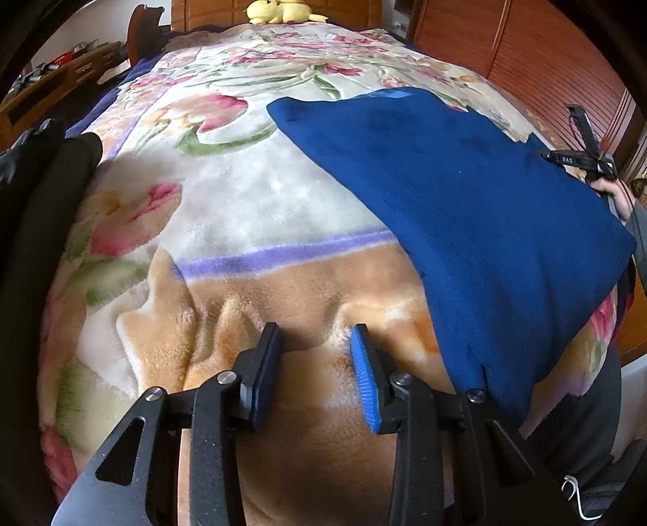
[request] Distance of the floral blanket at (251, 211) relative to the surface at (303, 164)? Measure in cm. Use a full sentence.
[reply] The real-world distance between the surface at (303, 164) and the floral blanket at (251, 211) is approximately 6.7 cm.
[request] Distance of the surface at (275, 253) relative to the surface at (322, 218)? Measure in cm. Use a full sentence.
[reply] The real-world distance between the surface at (322, 218) and the surface at (275, 253) is approximately 4.2 cm.
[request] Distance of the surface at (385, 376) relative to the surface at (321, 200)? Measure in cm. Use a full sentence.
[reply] The real-world distance between the surface at (321, 200) and the surface at (385, 376) is approximately 12.7 cm.
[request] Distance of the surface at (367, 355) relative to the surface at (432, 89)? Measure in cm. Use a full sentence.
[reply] The real-world distance between the surface at (432, 89) and the surface at (367, 355) is approximately 63.8 cm.
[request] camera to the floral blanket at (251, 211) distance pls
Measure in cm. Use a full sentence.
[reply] From the lens, the floral blanket at (251, 211) is about 15.9 cm away.
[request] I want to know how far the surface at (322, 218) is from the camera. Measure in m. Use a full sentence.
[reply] In this image, the depth of the surface at (322, 218) is roughly 0.161 m.
